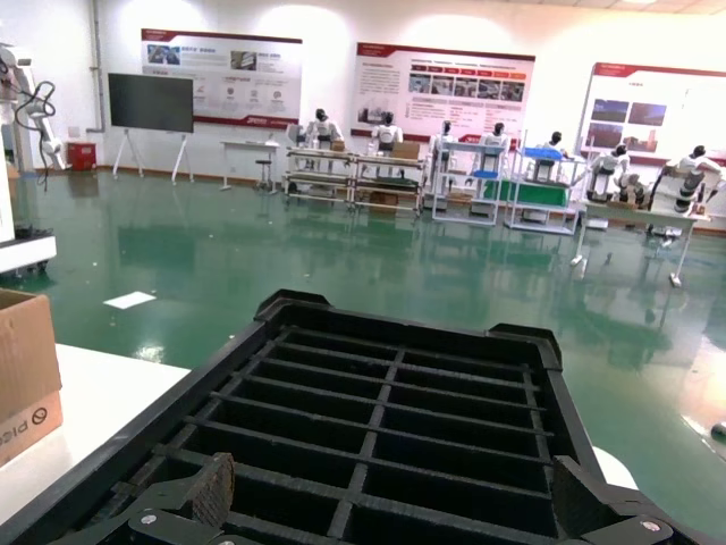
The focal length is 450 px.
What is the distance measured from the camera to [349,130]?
6.150 metres

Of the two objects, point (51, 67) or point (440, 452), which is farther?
point (51, 67)

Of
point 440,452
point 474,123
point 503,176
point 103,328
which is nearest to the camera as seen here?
point 440,452

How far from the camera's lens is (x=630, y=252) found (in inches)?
196.04

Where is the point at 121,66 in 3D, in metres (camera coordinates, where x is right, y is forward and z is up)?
(-3.464, 6.257, 2.974)

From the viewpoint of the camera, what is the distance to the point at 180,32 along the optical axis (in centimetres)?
617.5

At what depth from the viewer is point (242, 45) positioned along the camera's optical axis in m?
6.124

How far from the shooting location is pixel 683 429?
76.27 inches

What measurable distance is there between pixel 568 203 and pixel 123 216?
492.2 cm

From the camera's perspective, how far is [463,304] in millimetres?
3067

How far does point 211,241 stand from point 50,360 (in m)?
3.763

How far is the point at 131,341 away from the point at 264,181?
4.538 meters

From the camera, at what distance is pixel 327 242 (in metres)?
4.336

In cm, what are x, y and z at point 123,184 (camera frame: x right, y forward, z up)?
(-338.5, 616.6, 127.1)

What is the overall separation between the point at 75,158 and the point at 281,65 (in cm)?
313.4

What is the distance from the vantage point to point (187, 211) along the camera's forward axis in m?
5.105

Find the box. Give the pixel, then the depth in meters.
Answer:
(28,363), 0.469 meters

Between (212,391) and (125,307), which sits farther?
(125,307)
